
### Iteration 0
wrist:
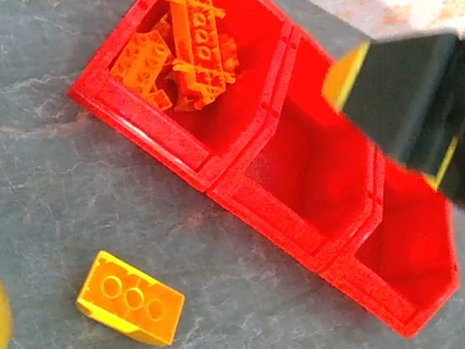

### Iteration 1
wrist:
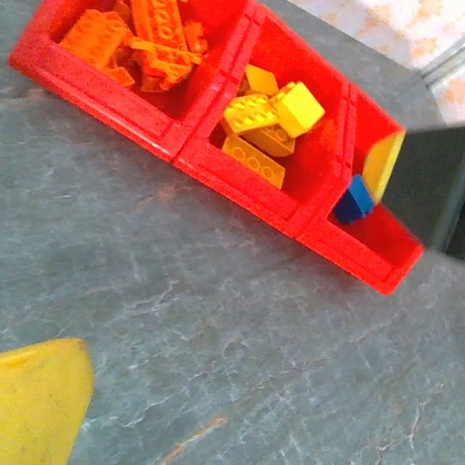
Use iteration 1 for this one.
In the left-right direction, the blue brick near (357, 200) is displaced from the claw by 5.2 centimetres to the right.

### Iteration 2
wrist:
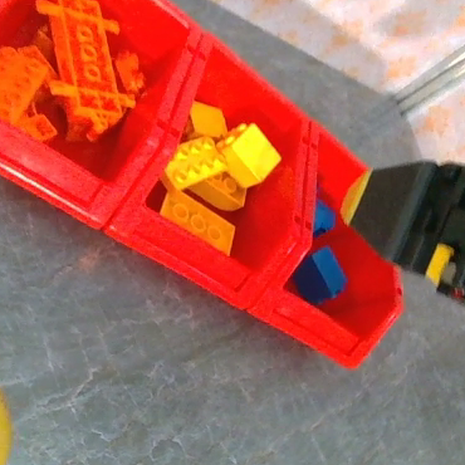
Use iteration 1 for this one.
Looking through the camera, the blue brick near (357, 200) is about 45.4 centimetres away.
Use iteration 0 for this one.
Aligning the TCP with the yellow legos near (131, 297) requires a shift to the left.
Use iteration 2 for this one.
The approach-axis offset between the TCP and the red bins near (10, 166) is 19.9 centimetres.
